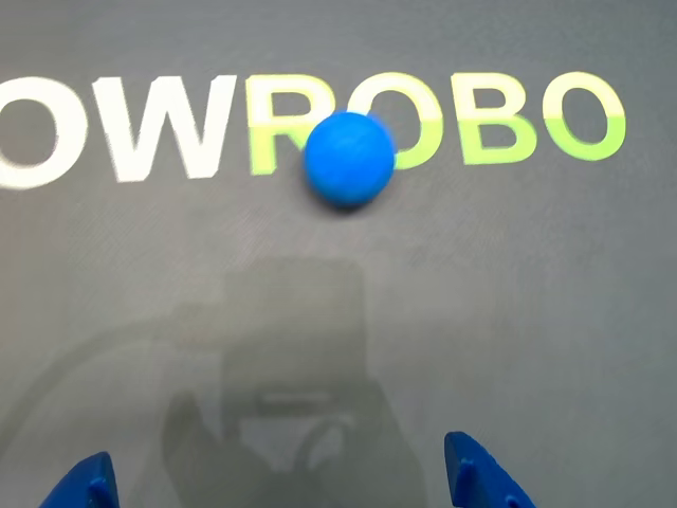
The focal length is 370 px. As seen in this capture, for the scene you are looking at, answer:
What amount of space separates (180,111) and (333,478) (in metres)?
0.152

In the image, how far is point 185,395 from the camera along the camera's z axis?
130mm

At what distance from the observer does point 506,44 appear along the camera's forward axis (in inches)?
6.83

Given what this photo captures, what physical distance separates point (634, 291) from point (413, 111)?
0.407ft

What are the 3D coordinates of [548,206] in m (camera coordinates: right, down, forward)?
(0.093, -0.023, 0.162)

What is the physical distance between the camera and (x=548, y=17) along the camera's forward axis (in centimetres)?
18.2

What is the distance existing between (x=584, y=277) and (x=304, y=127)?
0.444ft

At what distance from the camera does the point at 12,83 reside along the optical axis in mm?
142

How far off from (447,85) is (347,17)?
5.4 centimetres

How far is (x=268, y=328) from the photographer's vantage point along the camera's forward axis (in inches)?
5.44

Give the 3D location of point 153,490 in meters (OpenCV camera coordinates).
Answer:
(-0.061, 0.078, 0.123)

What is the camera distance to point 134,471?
123mm

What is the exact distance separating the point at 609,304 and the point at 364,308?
0.106m

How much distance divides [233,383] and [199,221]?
6.2 cm

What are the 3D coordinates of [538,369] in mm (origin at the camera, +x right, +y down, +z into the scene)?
(81, 44, 148)

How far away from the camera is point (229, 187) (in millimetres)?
146

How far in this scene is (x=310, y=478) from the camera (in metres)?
0.130

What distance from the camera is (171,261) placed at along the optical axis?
13.8 centimetres
